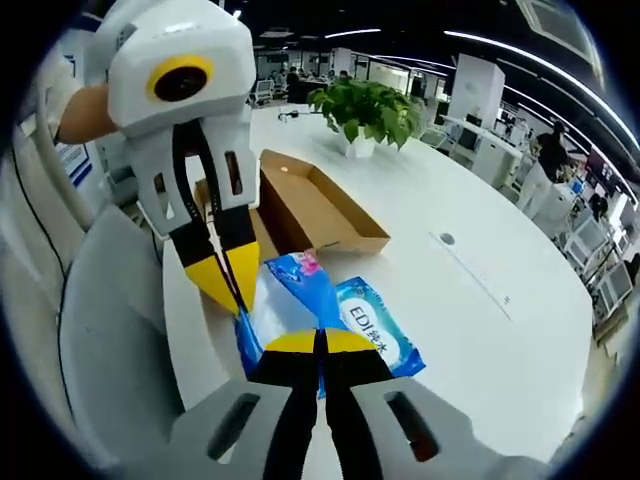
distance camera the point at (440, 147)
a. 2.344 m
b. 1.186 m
a
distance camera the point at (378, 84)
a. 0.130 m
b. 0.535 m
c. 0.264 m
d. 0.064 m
b
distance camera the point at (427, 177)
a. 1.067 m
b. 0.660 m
b
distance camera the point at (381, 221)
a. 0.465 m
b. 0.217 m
a
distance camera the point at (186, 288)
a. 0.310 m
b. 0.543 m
a
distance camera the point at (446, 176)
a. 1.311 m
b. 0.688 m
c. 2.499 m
b
